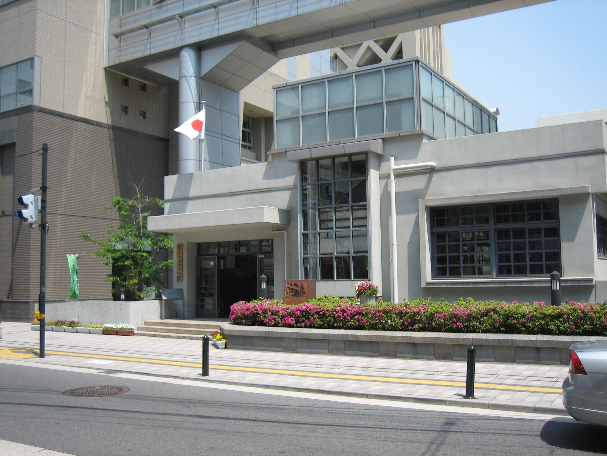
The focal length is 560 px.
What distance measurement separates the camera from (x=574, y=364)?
21.9 ft

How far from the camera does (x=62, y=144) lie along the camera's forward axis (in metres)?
27.2

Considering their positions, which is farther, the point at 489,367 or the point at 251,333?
the point at 251,333

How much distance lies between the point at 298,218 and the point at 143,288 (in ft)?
26.0

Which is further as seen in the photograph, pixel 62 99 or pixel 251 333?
pixel 62 99

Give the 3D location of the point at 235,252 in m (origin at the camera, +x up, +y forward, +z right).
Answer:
(-0.98, 21.95, -2.68)

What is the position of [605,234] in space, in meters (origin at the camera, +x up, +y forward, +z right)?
(-0.21, 17.83, 9.69)

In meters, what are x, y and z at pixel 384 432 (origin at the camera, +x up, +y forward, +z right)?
(-2.78, 7.58, 1.11)

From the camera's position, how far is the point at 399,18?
22938mm

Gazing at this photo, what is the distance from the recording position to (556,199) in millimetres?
15484

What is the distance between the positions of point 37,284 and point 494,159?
21.0 m

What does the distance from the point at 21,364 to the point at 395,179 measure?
11856mm

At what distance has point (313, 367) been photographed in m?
12.6

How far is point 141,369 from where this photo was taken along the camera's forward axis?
1302 cm

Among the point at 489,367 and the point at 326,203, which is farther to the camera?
the point at 326,203

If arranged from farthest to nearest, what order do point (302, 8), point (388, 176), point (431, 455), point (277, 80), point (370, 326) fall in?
point (277, 80) > point (302, 8) > point (388, 176) > point (370, 326) > point (431, 455)

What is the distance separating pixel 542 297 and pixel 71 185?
22229mm

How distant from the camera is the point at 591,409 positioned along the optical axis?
638cm

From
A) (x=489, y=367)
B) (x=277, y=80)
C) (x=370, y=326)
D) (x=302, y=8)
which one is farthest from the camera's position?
(x=277, y=80)

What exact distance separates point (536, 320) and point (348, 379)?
447 centimetres

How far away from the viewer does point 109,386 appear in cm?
1111

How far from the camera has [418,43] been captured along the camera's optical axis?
5888 cm

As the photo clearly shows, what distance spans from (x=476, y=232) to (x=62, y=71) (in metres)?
21.7
